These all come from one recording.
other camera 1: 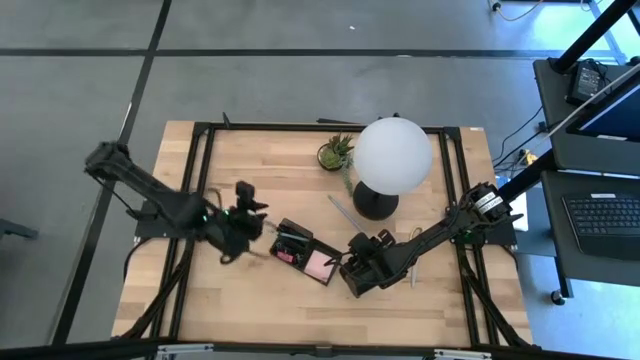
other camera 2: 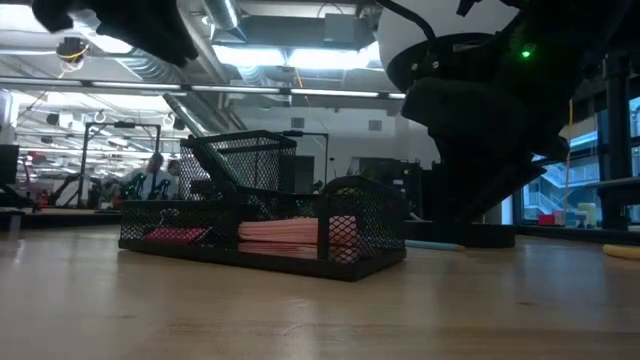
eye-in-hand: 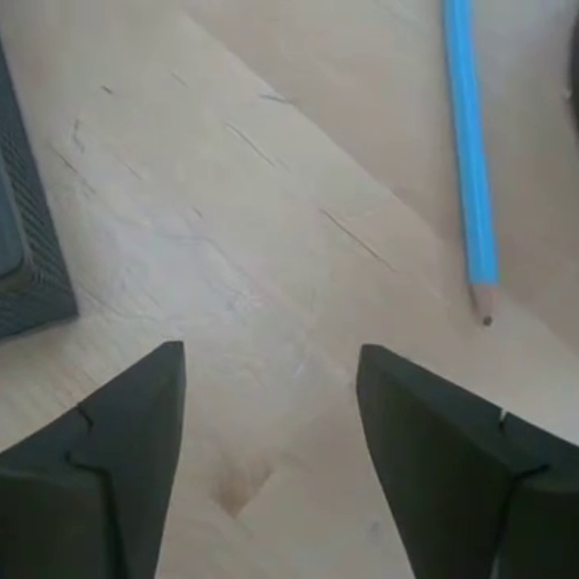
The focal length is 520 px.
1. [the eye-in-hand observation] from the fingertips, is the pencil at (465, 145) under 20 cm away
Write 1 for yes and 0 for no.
1
